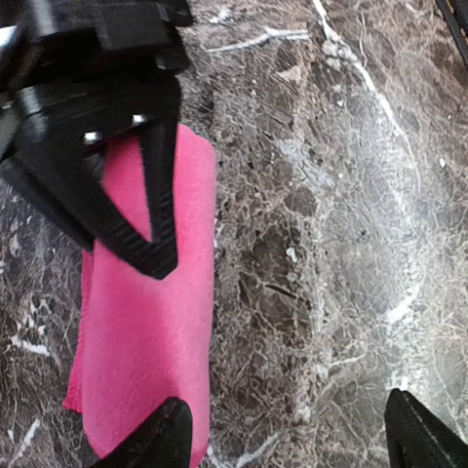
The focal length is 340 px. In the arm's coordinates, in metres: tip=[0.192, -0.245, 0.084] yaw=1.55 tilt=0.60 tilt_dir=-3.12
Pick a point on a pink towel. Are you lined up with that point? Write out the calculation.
Pink towel: at (145, 329)
Where the gripper would land if lowered straight down: (292, 365)
Offset right in the image ≈ -0.052 m
Offset up in the image ≈ 0.024 m
Image right, in the arm's axes = (cos(yaw), sin(yaw)) = (cos(1.55), sin(1.55)) = (0.021, 1.000)
Image up, in the arm's axes = (-sin(yaw), cos(yaw)) = (-1.000, 0.021)
Move = offset right * image right + offset up * image up = -0.052 * (0.021, 1.000) + 0.024 * (-1.000, 0.021) = (-0.025, -0.051) m
Target = tip + move = (0.192, -0.245) + (-0.025, -0.051) = (0.167, -0.296) m
Length of the move = sqrt((-0.025)^2 + (-0.051)^2) = 0.057 m
Lined up (within 0.02 m)? 0.057 >= 0.02, so no
